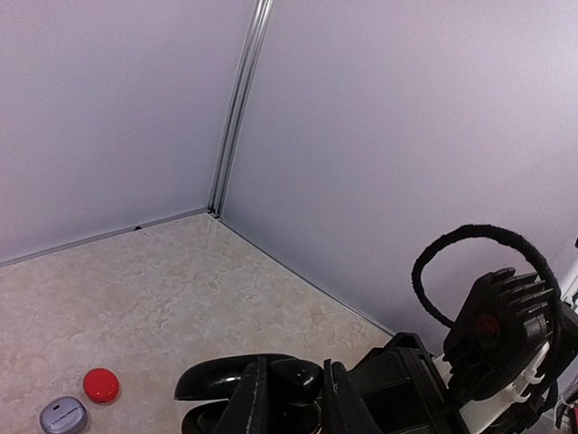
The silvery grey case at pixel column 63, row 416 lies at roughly 249 mm from the camera.
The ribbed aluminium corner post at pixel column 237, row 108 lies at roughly 783 mm from the camera.
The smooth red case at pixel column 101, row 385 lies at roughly 317 mm from the camera.
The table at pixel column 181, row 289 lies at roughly 549 mm from the camera.
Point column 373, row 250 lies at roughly 665 mm from the camera.
